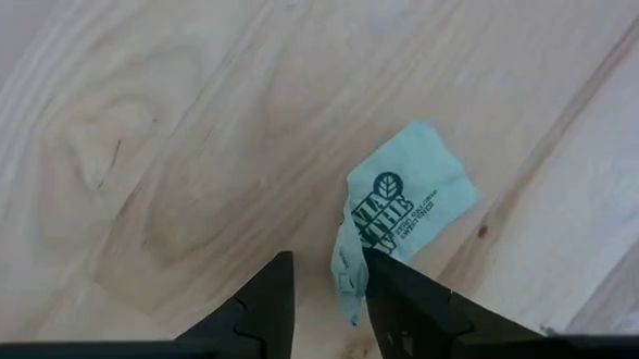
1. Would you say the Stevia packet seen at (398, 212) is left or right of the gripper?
right
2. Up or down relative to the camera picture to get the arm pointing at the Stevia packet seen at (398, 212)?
up
